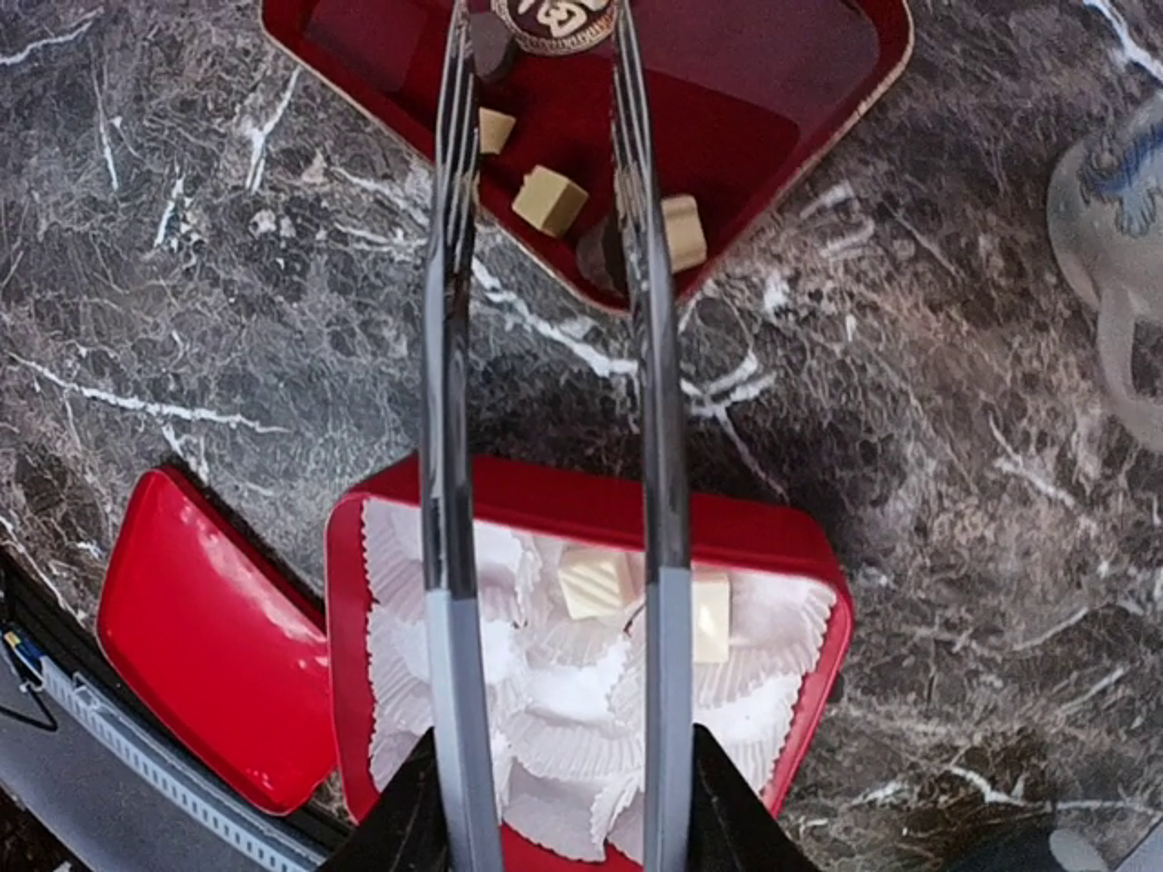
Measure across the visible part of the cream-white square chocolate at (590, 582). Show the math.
Physical span: about 2.8 cm
Edges: (562, 590), (630, 571)
Span in the image = sqrt((630 - 562)^2 + (590 - 571)^2) = 71 px
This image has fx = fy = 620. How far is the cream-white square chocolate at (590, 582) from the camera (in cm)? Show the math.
Depth = focal length * physical span / span in the image = 620 * 2.8 / 71 = 24.5 cm
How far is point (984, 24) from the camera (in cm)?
16.8
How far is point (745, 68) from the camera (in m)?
0.196
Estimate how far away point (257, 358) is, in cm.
26.9
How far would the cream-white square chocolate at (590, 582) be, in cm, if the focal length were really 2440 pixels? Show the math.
Depth = focal length * physical span / span in the image = 2440 * 2.8 / 71 = 96.2 cm
